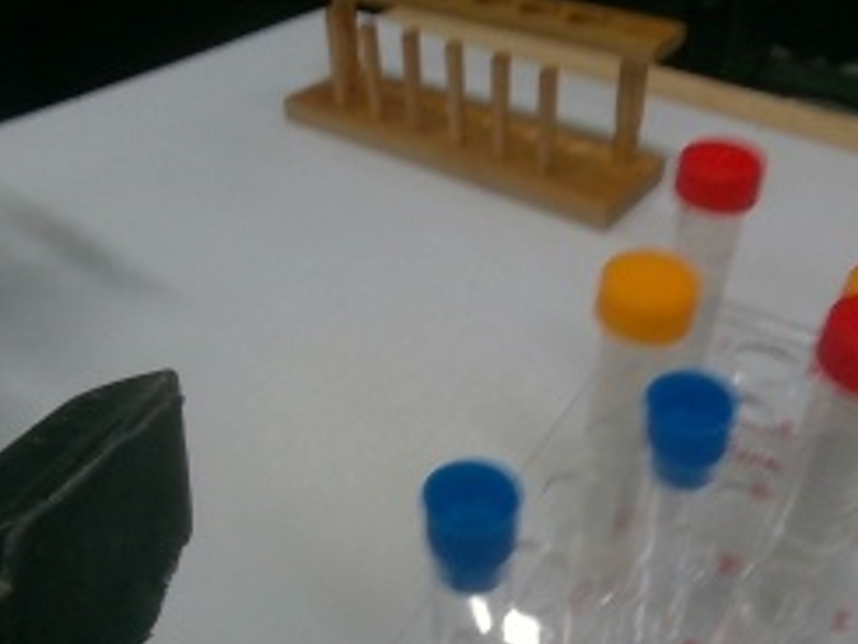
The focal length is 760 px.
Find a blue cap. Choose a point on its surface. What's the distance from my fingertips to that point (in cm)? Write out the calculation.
Where the fingertips would meet: at (511, 407), depth ≈ 11.2 cm
Blue cap: at (471, 495), depth ≈ 12.8 cm
Ahead = object depth − fingertip depth = 12.8 − 11.2 = 1.6 cm
Right of the fingertips ≈ -0.5 cm
Down from the fingertips ≈ 1.6 cm
Straight-line distance = √(ahead² + right² + down²) = √(1.6² + (-0.5)² + 1.6²) = 2.3 cm
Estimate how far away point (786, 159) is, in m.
0.45
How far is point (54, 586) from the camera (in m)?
0.07
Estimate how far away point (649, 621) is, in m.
0.16
